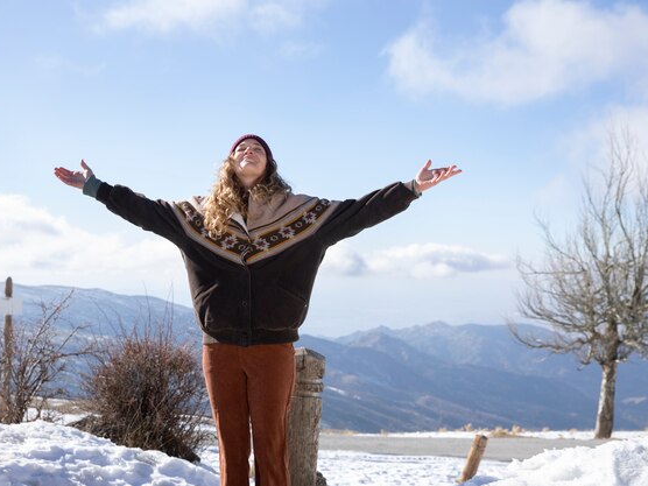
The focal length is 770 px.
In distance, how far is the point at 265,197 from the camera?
424 cm

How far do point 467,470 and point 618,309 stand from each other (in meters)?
11.8

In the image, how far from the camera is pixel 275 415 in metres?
3.98

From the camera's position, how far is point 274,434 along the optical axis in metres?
4.00

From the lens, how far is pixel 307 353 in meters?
4.78

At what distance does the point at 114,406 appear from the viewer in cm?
792

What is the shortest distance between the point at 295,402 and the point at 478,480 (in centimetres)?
181

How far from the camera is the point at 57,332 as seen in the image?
8.08m

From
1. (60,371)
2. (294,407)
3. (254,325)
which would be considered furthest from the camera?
(60,371)

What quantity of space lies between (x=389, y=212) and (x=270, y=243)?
0.66 meters

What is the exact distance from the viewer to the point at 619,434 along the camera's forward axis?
18.7 m

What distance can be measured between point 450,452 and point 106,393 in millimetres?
6417

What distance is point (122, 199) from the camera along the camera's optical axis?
4387mm

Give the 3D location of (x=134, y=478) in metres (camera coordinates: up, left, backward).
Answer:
(-1.55, 1.24, -5.08)

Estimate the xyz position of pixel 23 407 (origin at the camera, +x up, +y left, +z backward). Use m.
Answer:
(-1.65, 3.02, -7.80)

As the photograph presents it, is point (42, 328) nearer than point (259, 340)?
No

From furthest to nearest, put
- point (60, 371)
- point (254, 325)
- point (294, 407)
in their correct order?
point (60, 371) → point (294, 407) → point (254, 325)

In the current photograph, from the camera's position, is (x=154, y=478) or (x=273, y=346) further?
(x=154, y=478)

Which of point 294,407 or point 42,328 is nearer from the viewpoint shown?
point 294,407

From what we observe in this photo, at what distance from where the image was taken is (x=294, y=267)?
4.09m

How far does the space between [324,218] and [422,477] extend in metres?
5.60

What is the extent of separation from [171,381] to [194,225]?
166 inches

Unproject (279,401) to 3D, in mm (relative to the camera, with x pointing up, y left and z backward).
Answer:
(-817, 231, -3975)
